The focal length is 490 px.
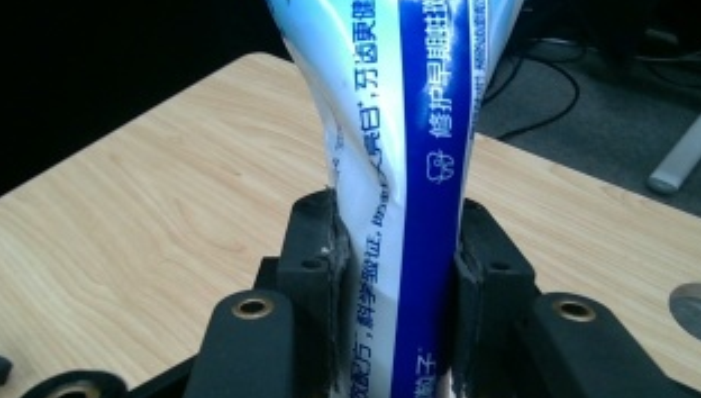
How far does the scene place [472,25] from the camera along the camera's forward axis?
7.6 cm

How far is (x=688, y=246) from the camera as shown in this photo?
356 mm

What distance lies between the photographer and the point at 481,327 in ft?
0.25

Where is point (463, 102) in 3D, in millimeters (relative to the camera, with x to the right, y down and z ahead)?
(18, -15, 77)

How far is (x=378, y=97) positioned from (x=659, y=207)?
390 millimetres

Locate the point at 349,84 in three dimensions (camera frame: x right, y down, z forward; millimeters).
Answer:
(0, -18, 78)

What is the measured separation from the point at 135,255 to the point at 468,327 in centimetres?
37.6

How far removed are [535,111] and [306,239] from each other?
1.61 m

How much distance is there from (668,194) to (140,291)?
1.33 meters

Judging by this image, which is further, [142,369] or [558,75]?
[558,75]

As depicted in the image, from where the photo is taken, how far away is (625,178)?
1.31 meters

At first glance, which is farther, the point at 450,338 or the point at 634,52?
the point at 634,52

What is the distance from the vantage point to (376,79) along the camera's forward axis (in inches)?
3.01

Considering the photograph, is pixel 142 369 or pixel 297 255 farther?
pixel 142 369

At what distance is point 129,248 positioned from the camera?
0.40 metres

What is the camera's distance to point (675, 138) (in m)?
1.41

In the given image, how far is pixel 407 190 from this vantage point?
0.08m

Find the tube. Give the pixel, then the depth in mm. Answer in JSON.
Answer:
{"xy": [410, 149], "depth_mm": 77}
